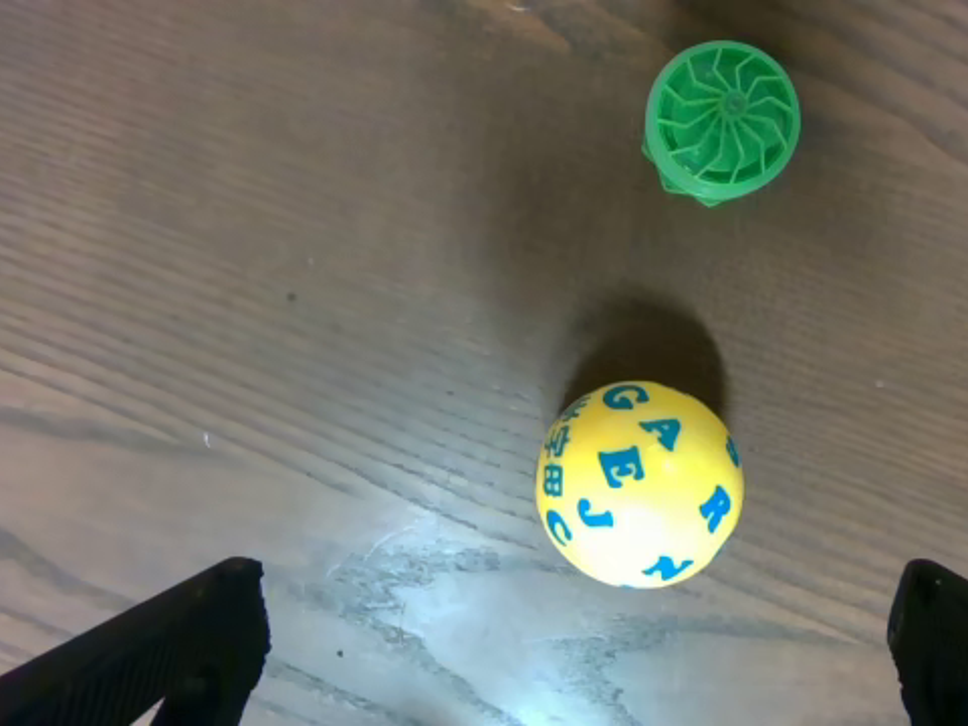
- Which way does the yellow lettered ball travel if it's shoved outward, away from the photo's middle, right or left? Answer in JSON.
- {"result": "right"}
- If the image is covered over from the top downward, is the yellow lettered ball hidden before the green ribbed disc? Answer in JSON.
- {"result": "no"}
- If a gradient fades the image to black at its bottom edge, which of the yellow lettered ball or the green ribbed disc would be dimmed more? Answer in JSON.
- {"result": "the yellow lettered ball"}
